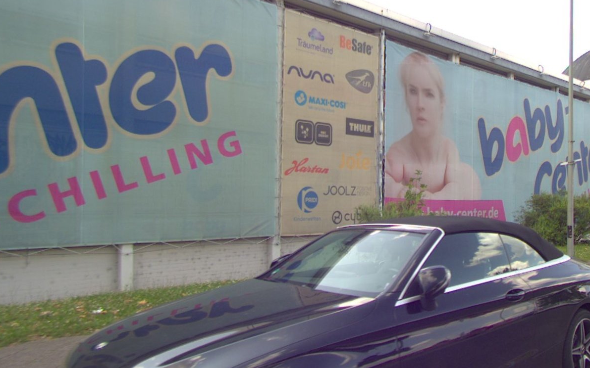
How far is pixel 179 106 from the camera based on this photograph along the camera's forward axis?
38.7ft

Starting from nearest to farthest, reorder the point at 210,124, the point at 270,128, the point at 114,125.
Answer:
the point at 114,125 → the point at 210,124 → the point at 270,128

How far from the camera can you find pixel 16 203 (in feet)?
32.9

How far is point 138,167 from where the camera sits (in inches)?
444

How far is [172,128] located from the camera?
11.7m

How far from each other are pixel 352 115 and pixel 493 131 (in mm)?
7353

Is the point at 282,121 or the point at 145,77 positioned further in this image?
the point at 282,121

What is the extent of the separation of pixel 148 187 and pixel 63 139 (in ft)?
6.12

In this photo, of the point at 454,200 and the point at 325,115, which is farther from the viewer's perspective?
the point at 454,200

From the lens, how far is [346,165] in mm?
14554

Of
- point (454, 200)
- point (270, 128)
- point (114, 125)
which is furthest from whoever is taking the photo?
point (454, 200)

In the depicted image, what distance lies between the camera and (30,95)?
1021cm

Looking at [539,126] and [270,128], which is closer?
[270,128]

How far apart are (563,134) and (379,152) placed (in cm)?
1233

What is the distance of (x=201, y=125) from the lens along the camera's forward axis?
12.1 m

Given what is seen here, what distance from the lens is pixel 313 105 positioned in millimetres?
13927

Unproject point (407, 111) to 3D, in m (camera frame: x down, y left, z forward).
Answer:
(-2.34, -3.76, 16.08)

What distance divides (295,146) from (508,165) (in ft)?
34.0

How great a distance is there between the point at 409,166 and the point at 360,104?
281 cm

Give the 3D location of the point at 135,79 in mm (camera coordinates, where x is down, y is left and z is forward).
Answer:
(-2177, 3396, 11292)

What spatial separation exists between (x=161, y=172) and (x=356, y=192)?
19.1 feet

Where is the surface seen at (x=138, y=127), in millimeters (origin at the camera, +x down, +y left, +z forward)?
(-1180, 3348, 11304)

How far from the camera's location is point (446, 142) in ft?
56.4
